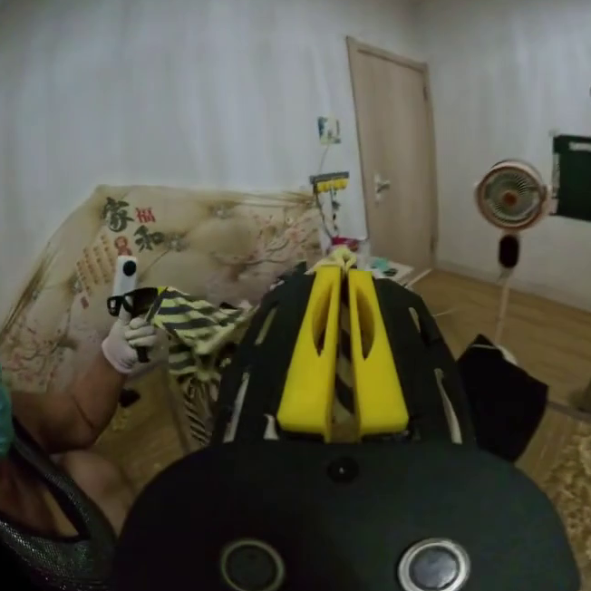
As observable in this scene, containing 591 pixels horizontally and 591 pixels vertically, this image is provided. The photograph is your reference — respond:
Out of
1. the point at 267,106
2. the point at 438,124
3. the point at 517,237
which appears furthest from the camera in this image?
the point at 438,124

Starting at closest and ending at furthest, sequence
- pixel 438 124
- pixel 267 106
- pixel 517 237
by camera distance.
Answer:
pixel 517 237 → pixel 267 106 → pixel 438 124

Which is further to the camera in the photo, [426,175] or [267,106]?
[426,175]

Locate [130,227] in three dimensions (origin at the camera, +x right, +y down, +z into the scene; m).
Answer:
(-0.977, -0.371, 1.320)

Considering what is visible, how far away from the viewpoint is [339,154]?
197.2 cm

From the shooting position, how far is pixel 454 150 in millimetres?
2254

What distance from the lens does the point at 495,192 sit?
1048mm

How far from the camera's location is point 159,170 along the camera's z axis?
135.9cm

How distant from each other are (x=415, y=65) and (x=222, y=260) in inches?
115.11

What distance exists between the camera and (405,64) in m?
1.86

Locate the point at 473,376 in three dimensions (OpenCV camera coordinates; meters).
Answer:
(0.579, 0.285, 0.689)

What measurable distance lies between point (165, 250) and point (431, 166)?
2919mm

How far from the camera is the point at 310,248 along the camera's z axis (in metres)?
1.95

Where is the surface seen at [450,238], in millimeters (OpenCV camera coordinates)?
(1955, -719, 2795)

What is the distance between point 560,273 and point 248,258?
308.2 cm

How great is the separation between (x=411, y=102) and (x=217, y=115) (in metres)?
2.10

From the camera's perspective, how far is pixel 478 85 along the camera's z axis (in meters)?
1.63

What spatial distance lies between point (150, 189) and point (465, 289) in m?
3.16

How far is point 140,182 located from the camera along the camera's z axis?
1.32 m

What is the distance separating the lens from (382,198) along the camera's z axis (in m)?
2.33

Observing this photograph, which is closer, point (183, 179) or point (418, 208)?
point (183, 179)

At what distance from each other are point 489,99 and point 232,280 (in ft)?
10.03
